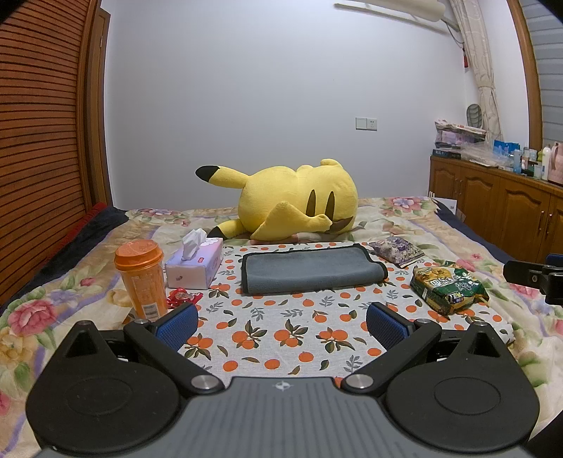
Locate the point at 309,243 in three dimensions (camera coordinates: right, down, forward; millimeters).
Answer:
(72, -2, 736)

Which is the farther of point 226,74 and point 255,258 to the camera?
point 226,74

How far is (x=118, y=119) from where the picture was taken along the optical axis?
59.82 inches

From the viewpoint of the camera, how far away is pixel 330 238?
2.744 feet

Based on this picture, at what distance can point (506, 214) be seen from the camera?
1086 millimetres

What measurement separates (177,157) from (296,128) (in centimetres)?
86.4

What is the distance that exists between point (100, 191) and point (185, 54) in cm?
116.3

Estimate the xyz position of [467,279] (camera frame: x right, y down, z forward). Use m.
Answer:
(0.383, 0.074, 0.445)

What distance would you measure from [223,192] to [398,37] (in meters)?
1.880

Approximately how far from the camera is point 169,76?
1456mm

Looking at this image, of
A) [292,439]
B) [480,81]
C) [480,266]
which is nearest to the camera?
[292,439]

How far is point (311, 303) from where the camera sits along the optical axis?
0.463 metres

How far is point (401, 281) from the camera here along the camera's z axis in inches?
20.51

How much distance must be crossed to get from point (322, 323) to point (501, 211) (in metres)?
1.437

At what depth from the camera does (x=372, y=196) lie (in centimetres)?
192.3

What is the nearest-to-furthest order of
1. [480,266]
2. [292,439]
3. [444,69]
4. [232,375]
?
[292,439]
[232,375]
[480,266]
[444,69]

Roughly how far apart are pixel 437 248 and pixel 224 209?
0.864 metres

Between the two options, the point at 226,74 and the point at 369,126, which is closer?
the point at 226,74

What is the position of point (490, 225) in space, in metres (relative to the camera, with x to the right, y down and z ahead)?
(1.266, -0.112, 1.237)

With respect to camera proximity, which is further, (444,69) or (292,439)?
(444,69)

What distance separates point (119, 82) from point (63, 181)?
53.87 inches

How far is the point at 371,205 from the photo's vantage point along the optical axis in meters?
1.108

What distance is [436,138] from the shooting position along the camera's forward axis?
69.02 inches
